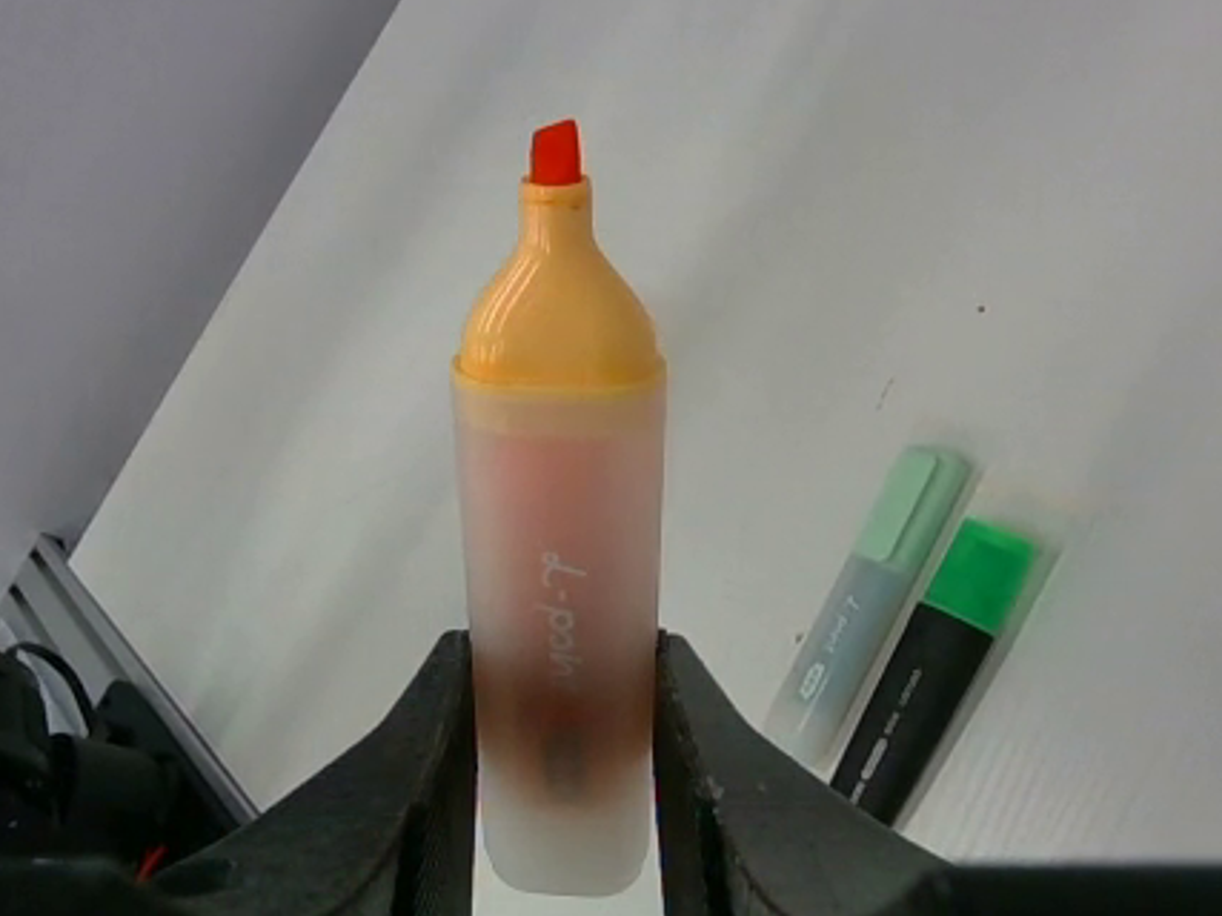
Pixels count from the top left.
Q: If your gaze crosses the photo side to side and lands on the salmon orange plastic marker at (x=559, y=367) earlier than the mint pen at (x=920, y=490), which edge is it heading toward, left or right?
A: right
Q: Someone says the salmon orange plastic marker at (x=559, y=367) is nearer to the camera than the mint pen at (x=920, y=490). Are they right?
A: yes
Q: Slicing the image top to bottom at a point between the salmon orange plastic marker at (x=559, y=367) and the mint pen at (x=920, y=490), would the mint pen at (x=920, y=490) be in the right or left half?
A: right
